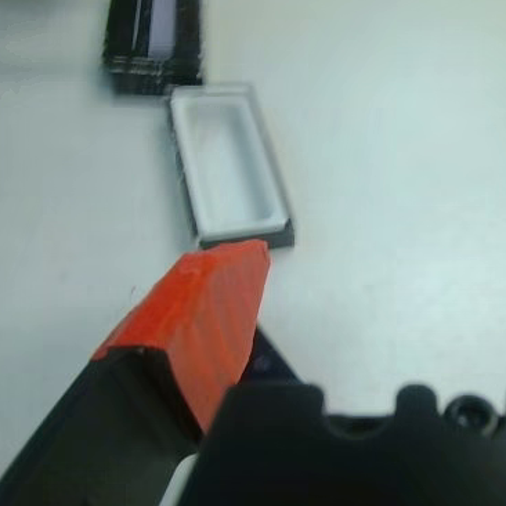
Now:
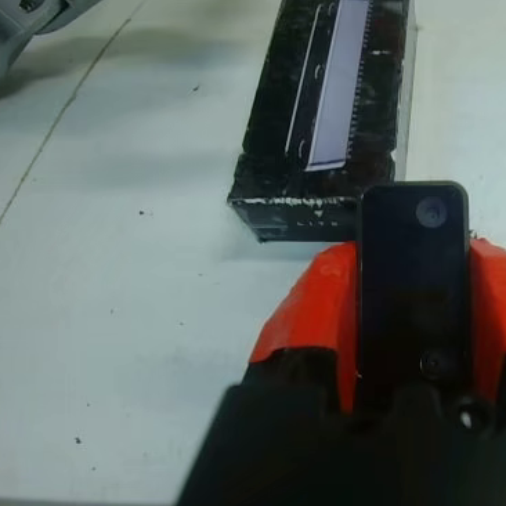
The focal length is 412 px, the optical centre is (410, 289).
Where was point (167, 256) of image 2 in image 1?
[66, 68]
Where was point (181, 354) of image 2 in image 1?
[93, 122]
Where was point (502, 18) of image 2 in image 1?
out of view
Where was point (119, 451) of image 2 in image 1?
[59, 171]
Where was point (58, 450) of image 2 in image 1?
[9, 172]
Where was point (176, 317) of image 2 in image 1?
[83, 103]
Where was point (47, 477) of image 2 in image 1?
[4, 186]
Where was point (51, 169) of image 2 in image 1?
out of view
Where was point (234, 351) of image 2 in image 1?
[132, 122]
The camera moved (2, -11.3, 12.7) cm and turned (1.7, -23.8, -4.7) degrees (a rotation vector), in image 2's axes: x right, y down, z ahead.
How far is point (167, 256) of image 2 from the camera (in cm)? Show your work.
Match in image 1: (66, 68)
Lens distortion: too large to triangulate
Depth: about 15.8 cm
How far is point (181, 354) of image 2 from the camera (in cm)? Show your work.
Match in image 1: (93, 122)
Lens distortion: small
Corrected for the turn = (93, 122) rotated by (-1.7, 23.8, 4.7) degrees = (321, 150)
Disparity in y = 150 - 354 = -204 px
Pixels from centre = 150 - 289 = -139 px
Depth = (focal length * move down - pixels from centre * move ahead) / disparity = (412 * (-11.3) - (-139) * 12.7) / (-204) = (-4655.6 - (-1765.3)) / (-204) = -2890.3 / (-204) = 14.2 cm
